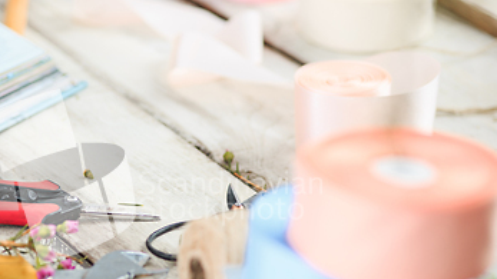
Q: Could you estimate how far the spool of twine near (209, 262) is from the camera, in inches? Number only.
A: 22.2
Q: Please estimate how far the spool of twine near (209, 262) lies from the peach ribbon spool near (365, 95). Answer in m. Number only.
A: 0.202
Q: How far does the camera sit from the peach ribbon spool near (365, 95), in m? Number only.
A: 0.706
